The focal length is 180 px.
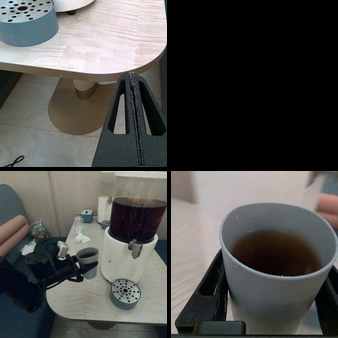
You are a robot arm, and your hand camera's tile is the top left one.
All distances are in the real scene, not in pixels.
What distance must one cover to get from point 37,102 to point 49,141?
0.259 metres

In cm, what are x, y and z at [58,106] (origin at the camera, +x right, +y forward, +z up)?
(-14.0, 109.3, -13.3)

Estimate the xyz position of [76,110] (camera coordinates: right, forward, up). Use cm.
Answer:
(-3.8, 106.0, -15.4)

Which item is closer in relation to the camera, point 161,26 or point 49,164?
point 161,26

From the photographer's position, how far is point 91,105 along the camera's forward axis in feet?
3.522

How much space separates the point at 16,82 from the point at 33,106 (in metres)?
0.233

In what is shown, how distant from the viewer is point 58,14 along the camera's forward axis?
44.3 cm

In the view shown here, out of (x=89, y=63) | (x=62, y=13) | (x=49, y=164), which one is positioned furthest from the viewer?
(x=49, y=164)

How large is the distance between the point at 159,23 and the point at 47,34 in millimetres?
227

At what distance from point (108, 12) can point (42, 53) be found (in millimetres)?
187

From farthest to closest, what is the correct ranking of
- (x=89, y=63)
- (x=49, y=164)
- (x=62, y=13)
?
1. (x=49, y=164)
2. (x=62, y=13)
3. (x=89, y=63)

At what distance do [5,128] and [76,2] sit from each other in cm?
84.3

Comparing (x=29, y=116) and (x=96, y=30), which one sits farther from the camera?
(x=29, y=116)

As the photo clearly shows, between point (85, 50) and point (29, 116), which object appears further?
point (29, 116)

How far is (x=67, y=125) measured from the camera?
1.004 m

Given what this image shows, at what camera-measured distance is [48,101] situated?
1.119 m

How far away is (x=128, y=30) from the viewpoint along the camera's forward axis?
0.361 metres

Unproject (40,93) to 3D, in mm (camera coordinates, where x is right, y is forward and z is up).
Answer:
(-251, 1165, -63)

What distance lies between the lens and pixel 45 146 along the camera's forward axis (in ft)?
3.086

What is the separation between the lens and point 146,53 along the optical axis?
1.028 ft

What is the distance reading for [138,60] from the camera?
12.01 inches

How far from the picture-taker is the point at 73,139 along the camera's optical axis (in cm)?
94.6

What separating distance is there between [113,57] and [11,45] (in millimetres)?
190
